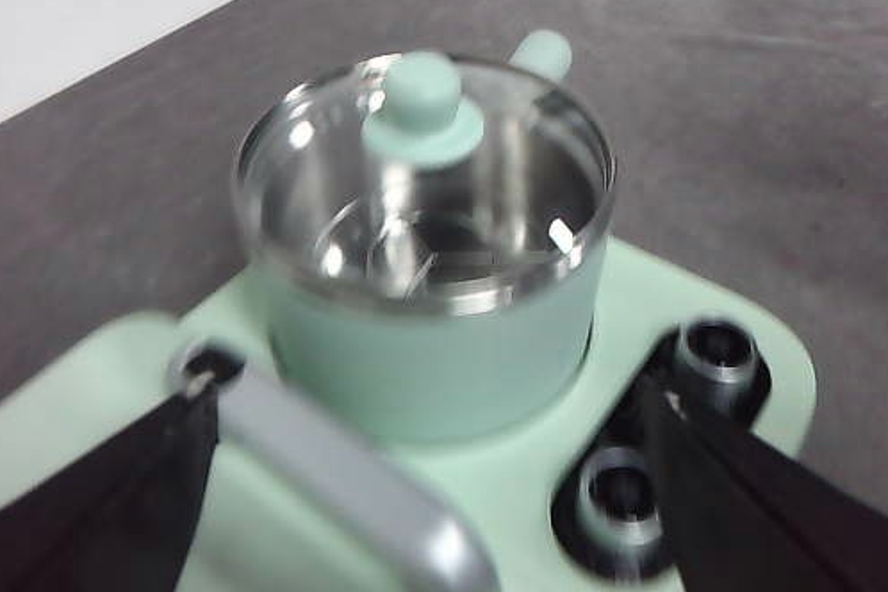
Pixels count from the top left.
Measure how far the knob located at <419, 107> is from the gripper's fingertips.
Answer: 19.3 cm
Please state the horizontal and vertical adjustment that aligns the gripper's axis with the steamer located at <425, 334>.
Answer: left: 0.2 cm, down: 7.3 cm
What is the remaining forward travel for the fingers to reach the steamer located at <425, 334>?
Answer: 15.0 cm
